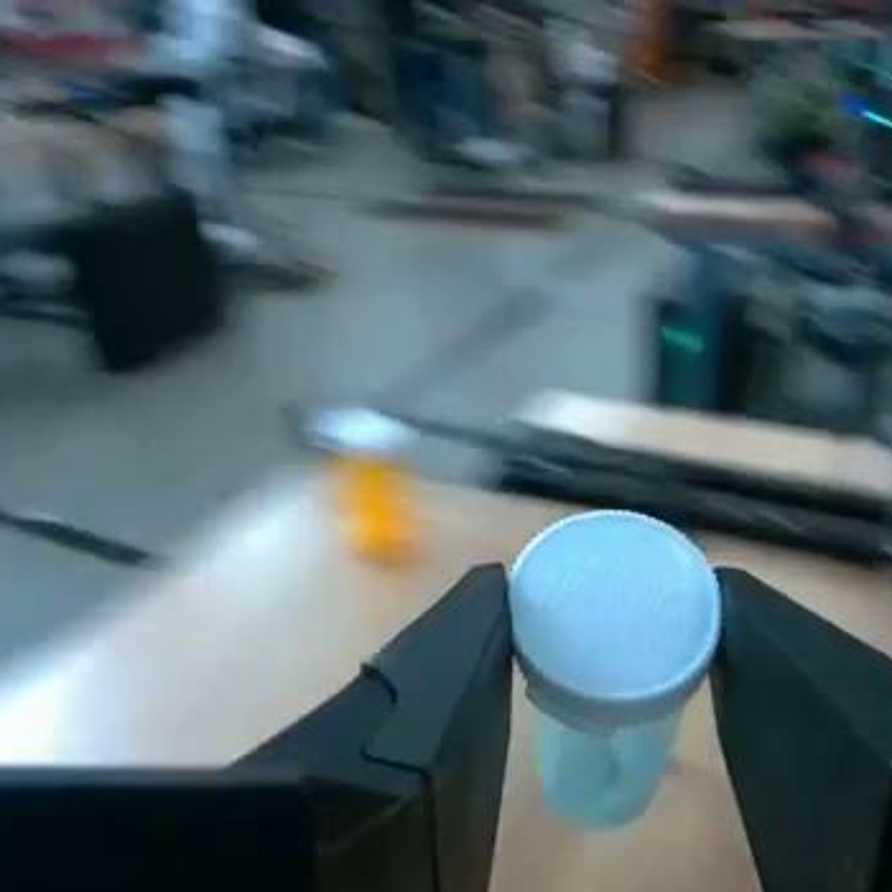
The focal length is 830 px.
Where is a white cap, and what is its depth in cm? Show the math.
Pixel: (612, 584)
Edge pixels: (604, 511), (631, 726)
Span in pixels = sqrt((631 - 604)**2 + (726 - 511)**2) = 217 px
Physical span ~ 2.7 cm
Depth = focal length * physical span / span in pixels = 830 * 2.7 / 217 = 10.3 cm
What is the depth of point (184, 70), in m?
3.836
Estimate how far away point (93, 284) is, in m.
2.805
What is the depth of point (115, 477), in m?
2.374
